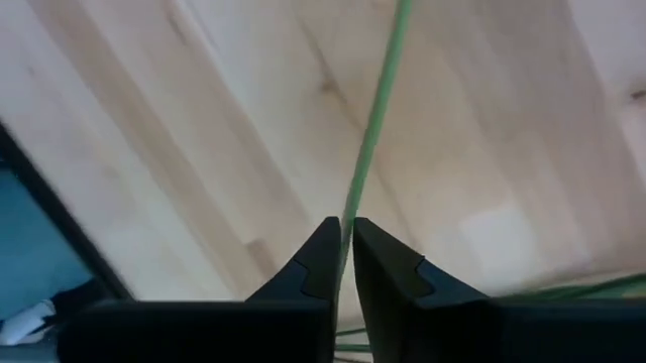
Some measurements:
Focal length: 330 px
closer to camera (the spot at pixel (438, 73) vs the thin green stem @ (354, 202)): spot at pixel (438, 73)
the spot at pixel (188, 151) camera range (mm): 174
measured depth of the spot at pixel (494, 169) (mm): 141
